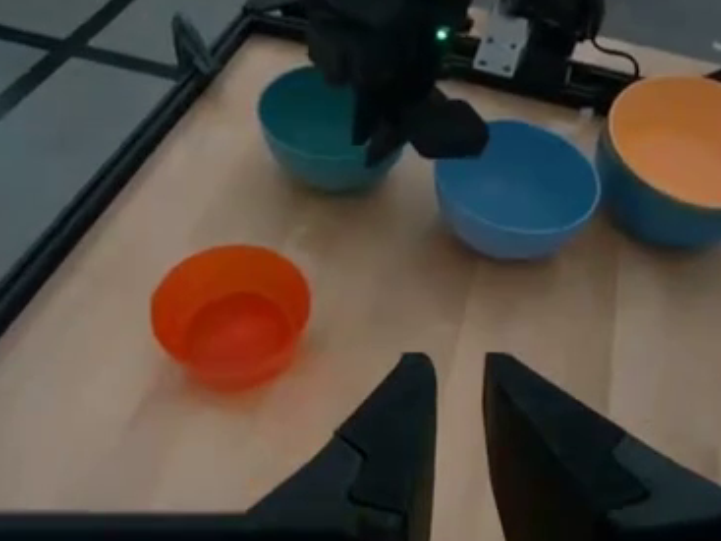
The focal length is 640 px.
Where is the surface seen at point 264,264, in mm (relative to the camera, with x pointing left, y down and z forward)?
(78, -5, 529)

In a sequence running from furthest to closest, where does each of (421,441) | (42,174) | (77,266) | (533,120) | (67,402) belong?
(42,174), (533,120), (77,266), (67,402), (421,441)

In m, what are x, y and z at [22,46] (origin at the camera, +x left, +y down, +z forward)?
(1.059, -0.706, 2.074)

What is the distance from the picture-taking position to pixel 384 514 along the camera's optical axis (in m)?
0.06

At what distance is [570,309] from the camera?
557mm

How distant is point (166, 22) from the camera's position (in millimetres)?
2204

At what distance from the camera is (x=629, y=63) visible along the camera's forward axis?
0.82m

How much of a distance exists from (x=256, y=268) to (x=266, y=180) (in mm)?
146

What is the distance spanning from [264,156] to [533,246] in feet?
0.98

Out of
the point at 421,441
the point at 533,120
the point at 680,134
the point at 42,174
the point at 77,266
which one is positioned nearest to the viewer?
the point at 421,441

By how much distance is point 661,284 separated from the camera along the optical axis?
580mm

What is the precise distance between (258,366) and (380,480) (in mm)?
418

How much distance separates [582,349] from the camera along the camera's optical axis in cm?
53.1

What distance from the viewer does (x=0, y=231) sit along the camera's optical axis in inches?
62.02

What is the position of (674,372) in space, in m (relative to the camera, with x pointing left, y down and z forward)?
(-0.266, 0.086, 0.518)

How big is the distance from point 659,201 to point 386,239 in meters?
0.25

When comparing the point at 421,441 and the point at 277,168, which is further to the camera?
the point at 277,168

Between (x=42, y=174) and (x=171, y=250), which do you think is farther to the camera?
(x=42, y=174)

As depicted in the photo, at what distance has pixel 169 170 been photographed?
65.0cm

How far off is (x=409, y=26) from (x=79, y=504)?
388 mm

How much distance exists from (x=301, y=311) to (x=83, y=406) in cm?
17.4

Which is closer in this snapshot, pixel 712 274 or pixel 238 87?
pixel 712 274

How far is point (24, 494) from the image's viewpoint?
441 millimetres
